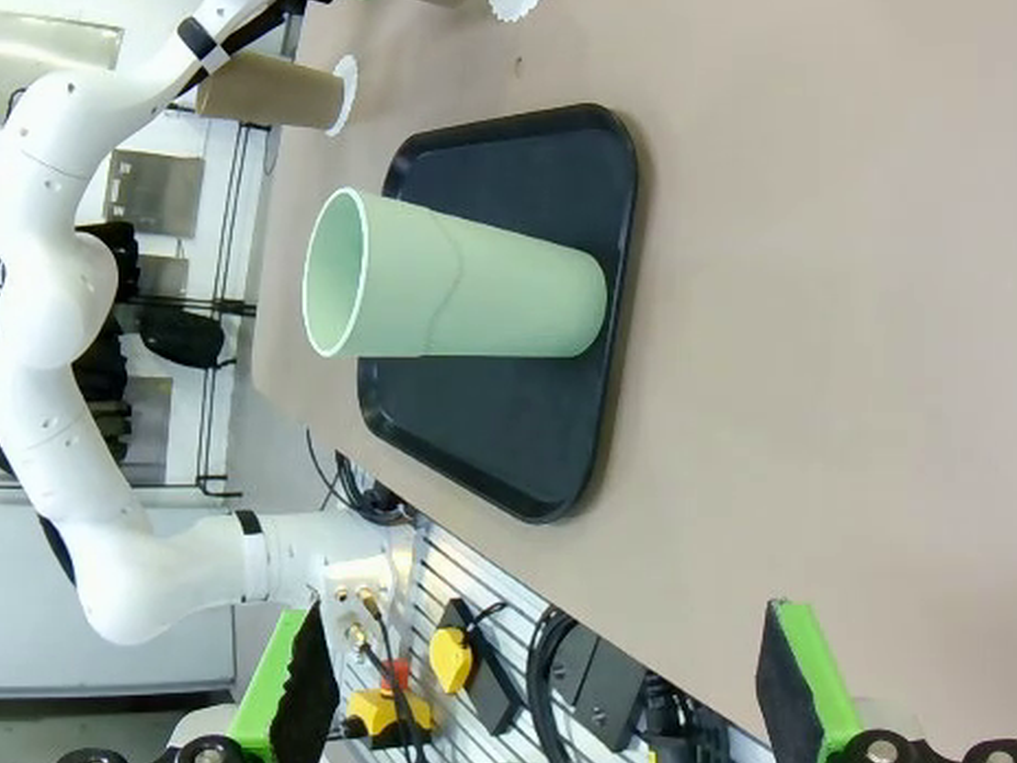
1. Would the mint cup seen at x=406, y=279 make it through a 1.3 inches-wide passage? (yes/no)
no
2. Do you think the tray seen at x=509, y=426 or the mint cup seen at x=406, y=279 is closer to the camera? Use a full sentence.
In this photo, of the tray seen at x=509, y=426 and the mint cup seen at x=406, y=279, the one closer to the camera is the mint cup.
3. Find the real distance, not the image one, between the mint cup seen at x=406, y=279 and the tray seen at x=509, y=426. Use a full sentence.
The real-world distance between the mint cup seen at x=406, y=279 and the tray seen at x=509, y=426 is approximately 7.5 inches.
